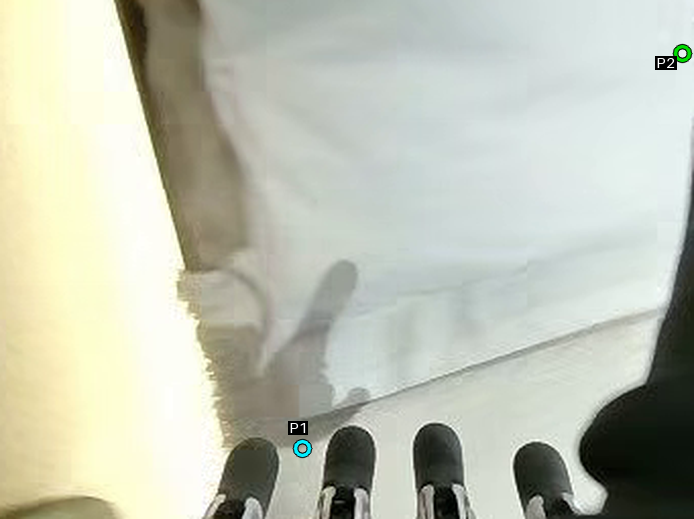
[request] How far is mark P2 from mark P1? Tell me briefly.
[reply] Around 29.7cm, point to point.
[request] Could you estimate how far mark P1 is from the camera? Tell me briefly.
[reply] Close to 36.2cm.
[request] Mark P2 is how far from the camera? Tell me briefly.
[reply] 31.9cm.
